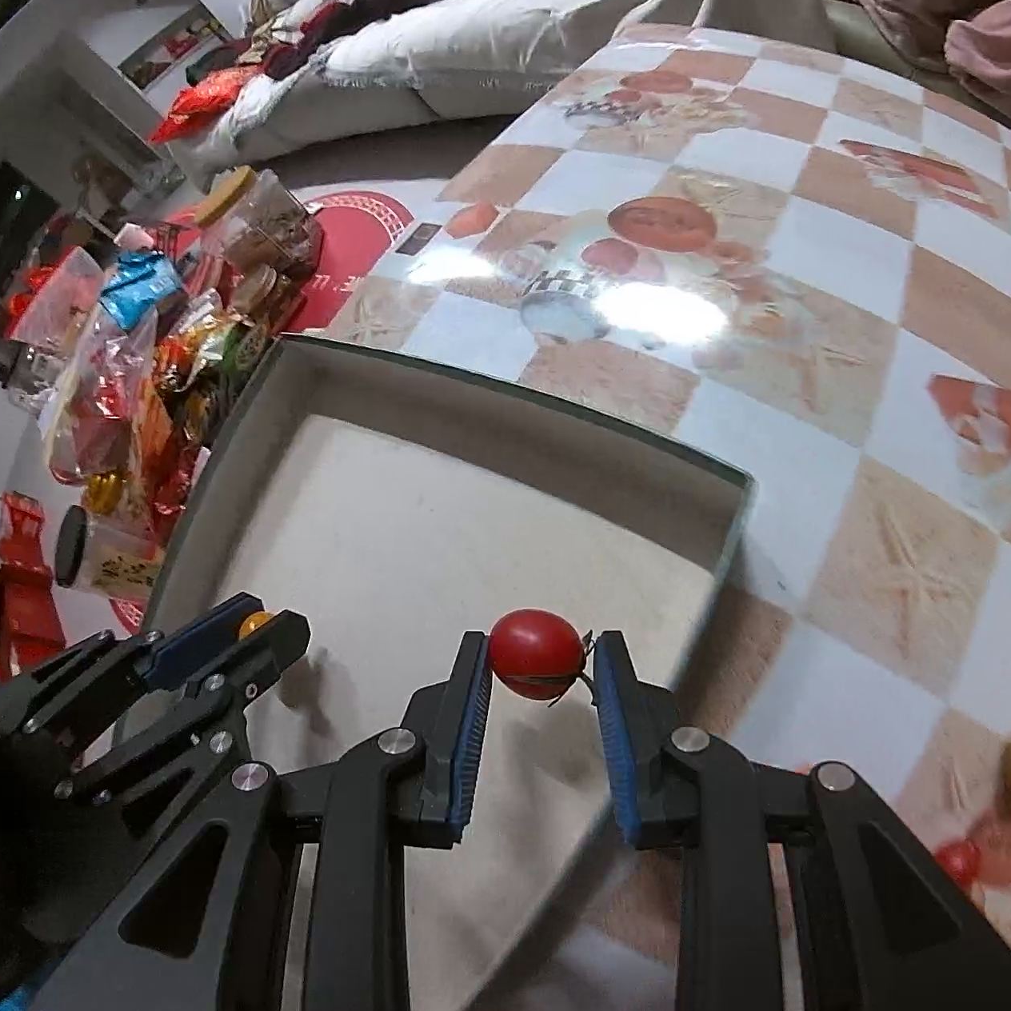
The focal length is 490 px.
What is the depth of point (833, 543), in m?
0.141
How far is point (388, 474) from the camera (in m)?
0.194
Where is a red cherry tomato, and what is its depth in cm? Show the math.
Position in the image: (536, 648)
Endpoints: (494, 624), (574, 680)
Apparent span = √((574 − 494)² + (680 − 624)²) = 98 px
Physical span ≈ 2.3 cm
Distance = focal length × physical span ÷ apparent span = 490 × 2.3 ÷ 98 = 11.5 cm
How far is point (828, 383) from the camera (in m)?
0.154
